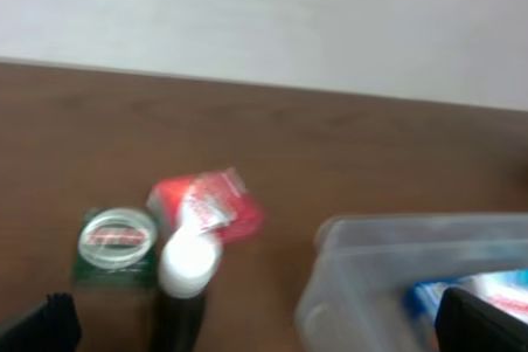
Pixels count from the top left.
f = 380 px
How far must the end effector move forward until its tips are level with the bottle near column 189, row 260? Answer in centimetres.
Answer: 9.4 centimetres
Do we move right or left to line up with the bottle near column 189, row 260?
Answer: left
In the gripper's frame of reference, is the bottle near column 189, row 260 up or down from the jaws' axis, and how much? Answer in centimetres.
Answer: 6.0 centimetres down
